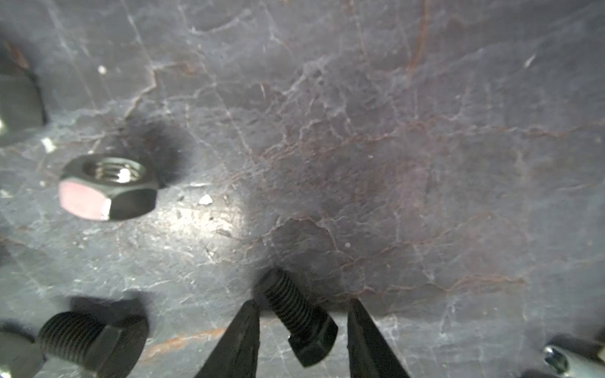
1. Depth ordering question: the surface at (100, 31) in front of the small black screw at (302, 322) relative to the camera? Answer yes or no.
yes
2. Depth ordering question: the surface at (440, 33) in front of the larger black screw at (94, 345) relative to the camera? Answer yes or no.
yes
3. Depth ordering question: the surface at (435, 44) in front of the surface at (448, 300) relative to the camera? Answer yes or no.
yes
